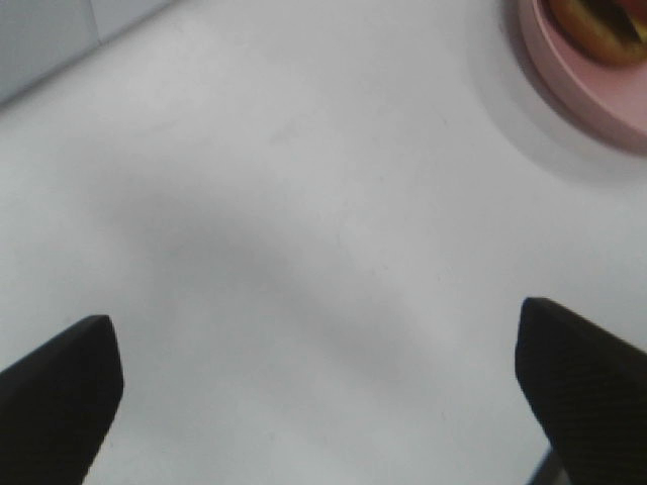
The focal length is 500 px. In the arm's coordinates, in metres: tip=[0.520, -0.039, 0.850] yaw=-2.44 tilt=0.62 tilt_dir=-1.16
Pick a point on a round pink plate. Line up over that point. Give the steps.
Round pink plate: pixel (612, 118)
Where the gripper would land: (260, 344)
Offset right in the picture: about 0.212 m
Offset up in the picture: about 0.140 m
Picture right, in the arm's axes = (cos(yaw), sin(yaw)) = (cos(-2.44), sin(-2.44)) = (-0.764, -0.645)
Picture up, in the arm's axes = (-sin(yaw), cos(yaw)) = (0.645, -0.764)
Move = offset right * picture right + offset up * picture up = 0.212 * (-0.764, -0.645) + 0.140 * (0.645, -0.764) = (-0.072, -0.244) m
Goal = tip + move = (0.520, -0.039) + (-0.072, -0.244) = (0.448, -0.283) m
Distance to move = sqrt((-0.072)^2 + (-0.244)^2) = 0.254 m
Lined up already (within 0.02 m)? 0.254 >= 0.02, so no
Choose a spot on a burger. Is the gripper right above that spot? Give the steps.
Burger: pixel (608, 27)
Where the gripper would land: (260, 344)
Offset right in the picture: about 0.225 m
Offset up in the picture: about 0.210 m
Picture right, in the arm's axes = (cos(yaw), sin(yaw)) = (cos(-2.44), sin(-2.44)) = (-0.764, -0.645)
Picture up, in the arm's axes = (-sin(yaw), cos(yaw)) = (0.645, -0.764)
Move = offset right * picture right + offset up * picture up = 0.225 * (-0.764, -0.645) + 0.210 * (0.645, -0.764) = (-0.036, -0.306) m
Goal = tip + move = (0.520, -0.039) + (-0.036, -0.306) = (0.484, -0.345) m
Distance to move = sqrt((-0.036)^2 + (-0.306)^2) = 0.308 m
Lined up (within 0.02 m)? 0.308 >= 0.02, so no
